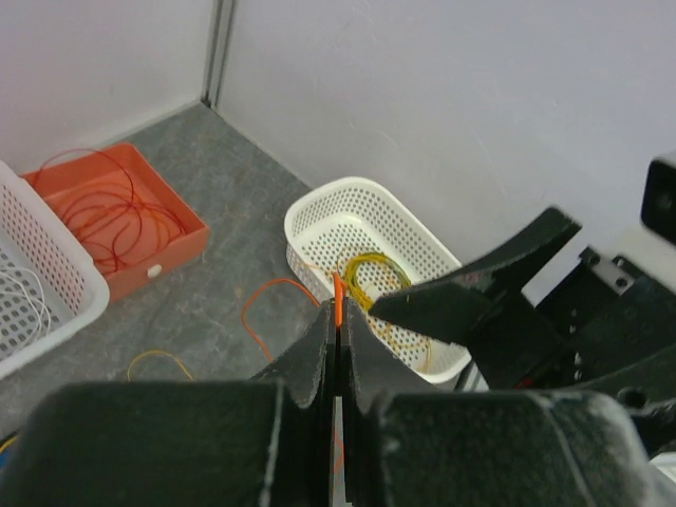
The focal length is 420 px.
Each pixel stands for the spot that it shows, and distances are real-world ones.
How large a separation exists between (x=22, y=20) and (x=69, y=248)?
0.889 ft

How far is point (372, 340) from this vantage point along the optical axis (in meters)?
0.100

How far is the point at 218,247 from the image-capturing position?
658 millimetres

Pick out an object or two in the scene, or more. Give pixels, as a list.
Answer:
- orange cable [338,288]

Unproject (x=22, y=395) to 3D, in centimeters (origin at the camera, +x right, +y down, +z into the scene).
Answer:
(-36.3, 15.9, 46.2)

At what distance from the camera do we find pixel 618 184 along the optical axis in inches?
22.24

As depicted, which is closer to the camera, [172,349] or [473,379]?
[172,349]

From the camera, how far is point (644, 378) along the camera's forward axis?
0.159 metres

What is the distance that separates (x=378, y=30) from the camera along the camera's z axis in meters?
0.611

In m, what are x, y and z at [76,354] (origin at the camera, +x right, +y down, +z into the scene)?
(-0.329, 0.122, 0.503)

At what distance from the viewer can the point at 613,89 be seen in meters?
0.505

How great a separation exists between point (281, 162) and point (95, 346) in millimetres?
495

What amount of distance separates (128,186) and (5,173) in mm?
179

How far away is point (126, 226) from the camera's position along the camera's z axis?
2.013ft

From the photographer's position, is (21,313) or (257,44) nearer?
(21,313)

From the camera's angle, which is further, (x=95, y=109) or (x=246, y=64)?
(x=246, y=64)

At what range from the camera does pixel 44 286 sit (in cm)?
51.9

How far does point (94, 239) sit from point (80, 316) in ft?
0.636
